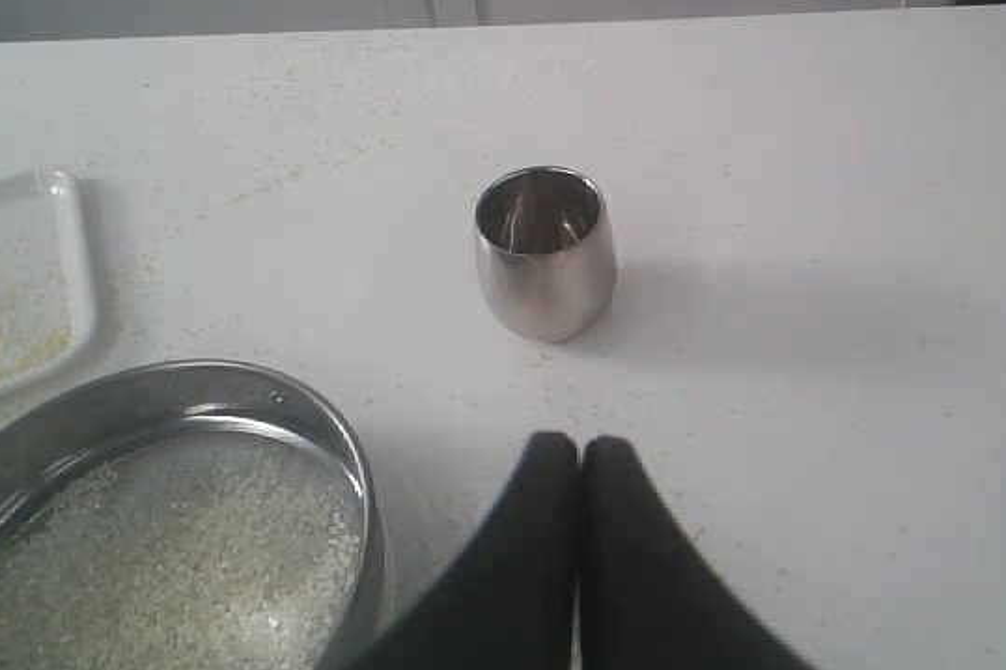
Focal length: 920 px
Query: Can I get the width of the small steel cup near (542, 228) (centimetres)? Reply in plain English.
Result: Around 7.0 cm across.
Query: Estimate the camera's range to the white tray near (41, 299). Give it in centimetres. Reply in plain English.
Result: Somewhere near 55.9 cm.
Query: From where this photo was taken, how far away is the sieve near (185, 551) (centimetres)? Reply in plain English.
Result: I'd estimate 43.1 cm.
